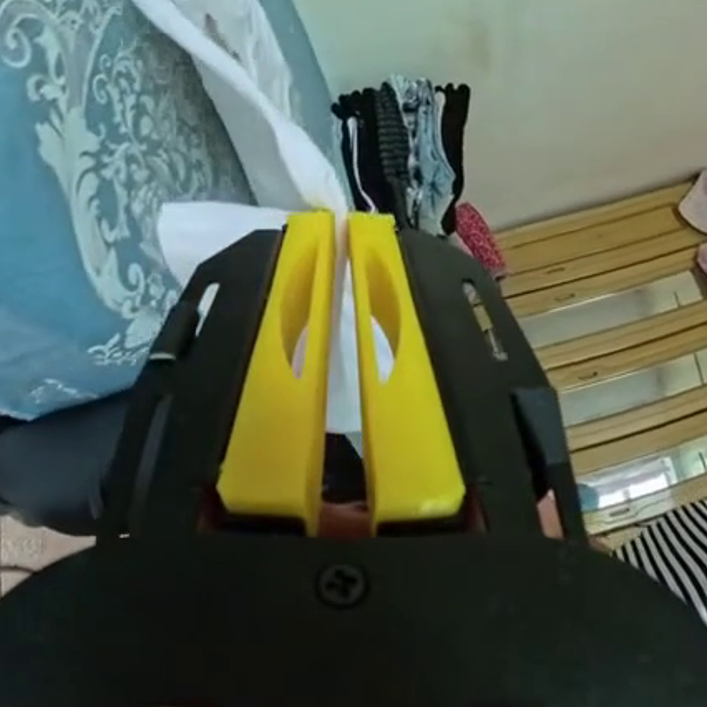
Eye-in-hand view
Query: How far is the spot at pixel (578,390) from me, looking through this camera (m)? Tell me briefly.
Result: Its depth is about 2.65m.
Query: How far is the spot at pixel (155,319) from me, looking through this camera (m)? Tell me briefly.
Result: Its depth is about 0.48m.
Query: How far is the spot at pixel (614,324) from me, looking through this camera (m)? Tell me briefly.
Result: Its depth is about 2.66m.
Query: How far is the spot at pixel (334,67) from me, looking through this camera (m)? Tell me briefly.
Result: Its depth is about 1.63m.
